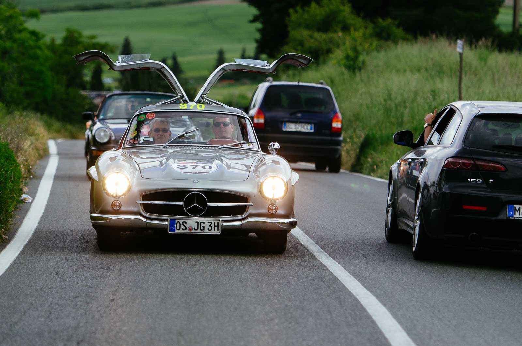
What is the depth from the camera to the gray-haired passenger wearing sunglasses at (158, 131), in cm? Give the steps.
Edge pixels: (160, 118), (160, 144)
Physical size parallel to the image plane ≈ 27.3 cm
Apparent size = 144 - 118 = 26 px
Focal length ≈ 1800 px
Distance = focal length · physical size / apparent size = 1800 · 27.3 / 26 = 1890.0 cm
